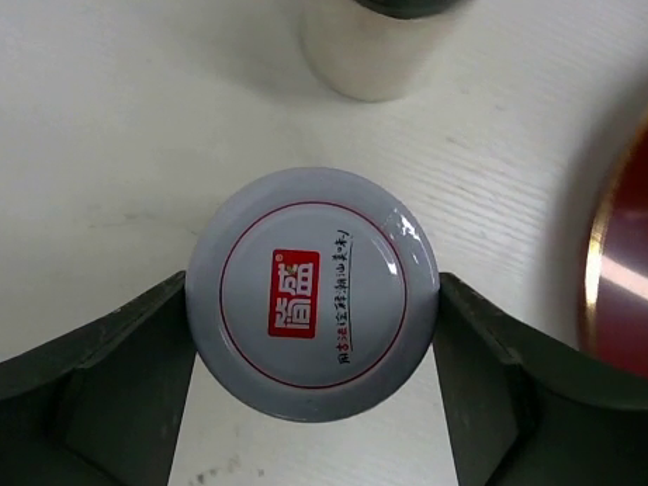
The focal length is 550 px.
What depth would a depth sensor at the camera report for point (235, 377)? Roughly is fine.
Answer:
13 cm
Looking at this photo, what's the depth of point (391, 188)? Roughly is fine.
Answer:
25 cm
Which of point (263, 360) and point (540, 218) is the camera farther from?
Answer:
point (540, 218)
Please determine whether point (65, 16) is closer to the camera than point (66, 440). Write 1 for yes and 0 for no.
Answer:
0
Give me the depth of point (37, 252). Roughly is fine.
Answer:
25 cm
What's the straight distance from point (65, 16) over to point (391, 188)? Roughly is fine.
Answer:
17 cm
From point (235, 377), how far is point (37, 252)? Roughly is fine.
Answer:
16 cm
